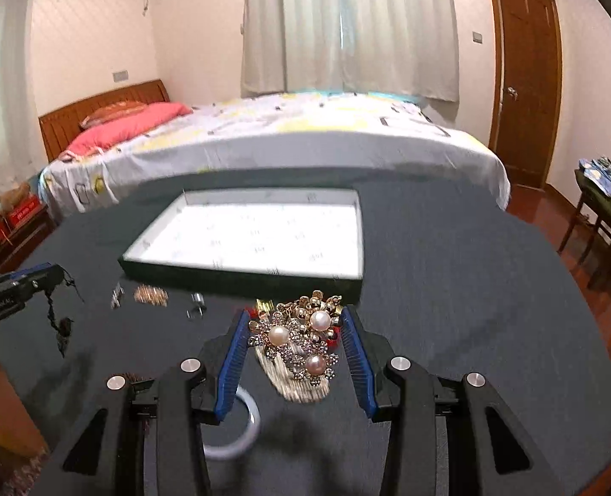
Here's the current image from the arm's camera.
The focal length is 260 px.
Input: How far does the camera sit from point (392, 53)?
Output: Roughly 137.0 cm from the viewpoint.
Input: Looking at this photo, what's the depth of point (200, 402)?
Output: About 5.9 cm.
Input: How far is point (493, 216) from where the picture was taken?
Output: Looks like 39.4 cm.
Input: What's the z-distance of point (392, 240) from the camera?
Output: That's 35.1 cm.
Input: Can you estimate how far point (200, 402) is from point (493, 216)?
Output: Straight line: 51.8 cm.
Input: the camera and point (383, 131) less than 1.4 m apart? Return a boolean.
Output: True
